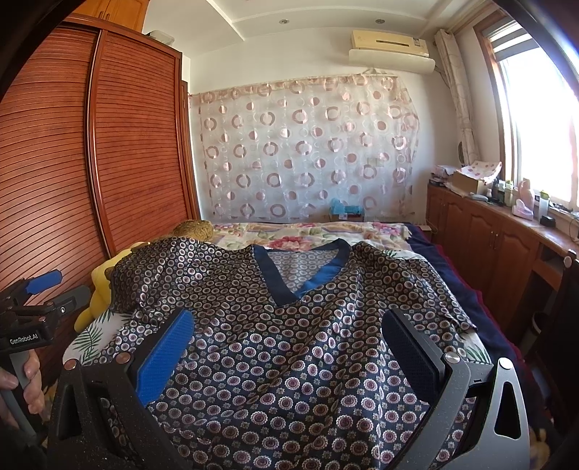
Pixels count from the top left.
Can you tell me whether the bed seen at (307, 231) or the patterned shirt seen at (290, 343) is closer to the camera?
the patterned shirt
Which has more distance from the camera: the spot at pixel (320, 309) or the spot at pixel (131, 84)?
the spot at pixel (131, 84)
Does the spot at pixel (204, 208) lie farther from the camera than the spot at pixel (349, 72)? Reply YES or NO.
YES
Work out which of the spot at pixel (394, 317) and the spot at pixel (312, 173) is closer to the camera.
the spot at pixel (394, 317)
